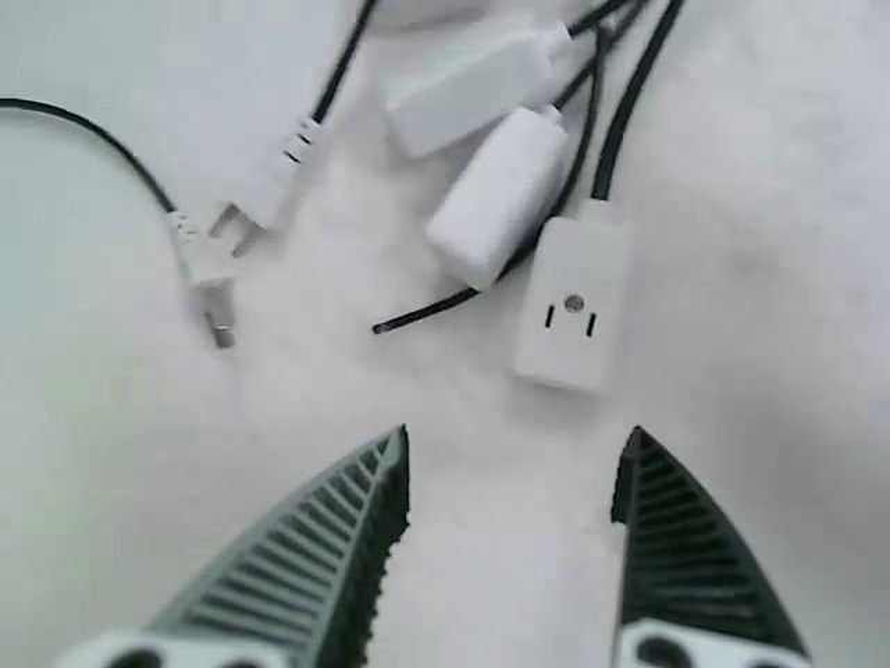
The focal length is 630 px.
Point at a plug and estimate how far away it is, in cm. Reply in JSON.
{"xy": [570, 319], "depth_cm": 17.9}
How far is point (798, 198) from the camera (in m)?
0.186
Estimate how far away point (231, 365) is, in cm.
22.6
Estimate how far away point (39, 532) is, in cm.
24.0
